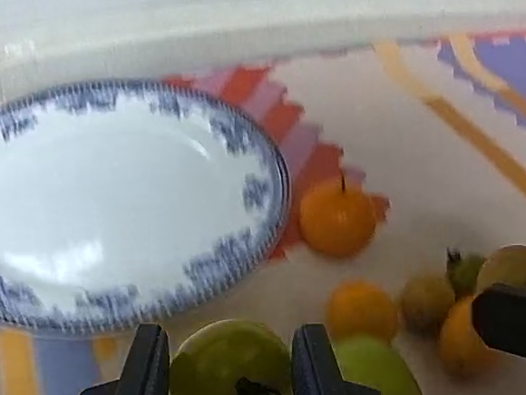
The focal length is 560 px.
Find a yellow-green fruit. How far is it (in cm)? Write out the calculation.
Location: (429, 296)
Edges: (409, 329), (440, 274)
Size in pixels = sqrt((440 - 409)^2 + (329 - 274)^2) = 63 px
Physical size ≈ 2.9 cm
Distance = focal length * physical size / size in pixels = 560 * 2.9 / 63 = 25.8 cm
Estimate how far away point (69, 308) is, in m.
0.243
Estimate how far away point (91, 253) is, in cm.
28.0
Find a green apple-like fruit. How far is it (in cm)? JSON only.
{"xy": [233, 370], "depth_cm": 11.4}
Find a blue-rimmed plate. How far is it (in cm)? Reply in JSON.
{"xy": [92, 206], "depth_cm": 30.8}
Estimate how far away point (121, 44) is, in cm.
39.0
